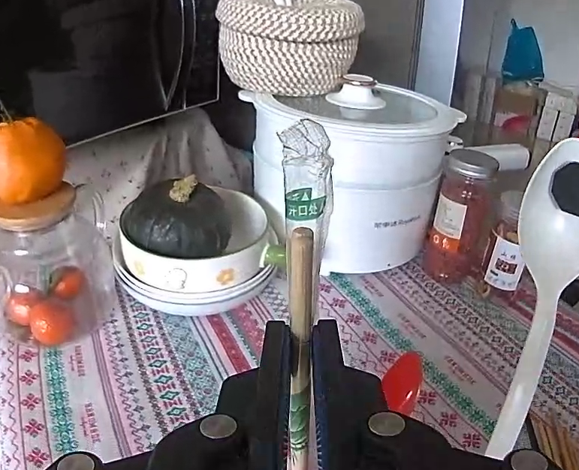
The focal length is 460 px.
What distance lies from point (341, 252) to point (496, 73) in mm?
1117

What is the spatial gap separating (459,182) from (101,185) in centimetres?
47.3

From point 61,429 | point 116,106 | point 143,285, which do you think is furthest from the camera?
point 116,106

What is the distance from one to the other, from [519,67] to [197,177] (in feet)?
8.302

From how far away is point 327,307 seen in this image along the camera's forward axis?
18.93 inches

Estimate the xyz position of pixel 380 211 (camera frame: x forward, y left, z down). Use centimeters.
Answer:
(47.7, -9.5, -2.5)

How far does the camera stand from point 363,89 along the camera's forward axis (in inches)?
19.69

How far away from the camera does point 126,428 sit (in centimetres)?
32.3

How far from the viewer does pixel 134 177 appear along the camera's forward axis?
0.661m

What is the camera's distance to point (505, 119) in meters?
2.622

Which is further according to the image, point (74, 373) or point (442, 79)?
point (442, 79)

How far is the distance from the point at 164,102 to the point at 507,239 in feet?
1.603

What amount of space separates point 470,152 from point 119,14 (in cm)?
45.8

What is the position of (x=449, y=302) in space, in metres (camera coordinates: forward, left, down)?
(0.495, -0.180, 0.078)

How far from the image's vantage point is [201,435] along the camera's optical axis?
0.074 metres

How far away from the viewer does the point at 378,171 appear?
452 millimetres

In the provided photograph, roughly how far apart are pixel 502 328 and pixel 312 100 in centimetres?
33.3

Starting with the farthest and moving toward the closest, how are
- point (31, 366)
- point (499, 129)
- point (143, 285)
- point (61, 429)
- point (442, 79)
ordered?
point (499, 129)
point (442, 79)
point (143, 285)
point (31, 366)
point (61, 429)

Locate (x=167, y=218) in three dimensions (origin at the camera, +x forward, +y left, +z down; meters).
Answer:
(0.418, 0.113, -0.015)

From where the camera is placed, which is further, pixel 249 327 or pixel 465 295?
pixel 465 295

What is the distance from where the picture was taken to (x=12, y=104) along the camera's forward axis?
42.1 centimetres

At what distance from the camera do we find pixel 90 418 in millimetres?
325

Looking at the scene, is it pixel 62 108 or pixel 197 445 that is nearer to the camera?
pixel 197 445
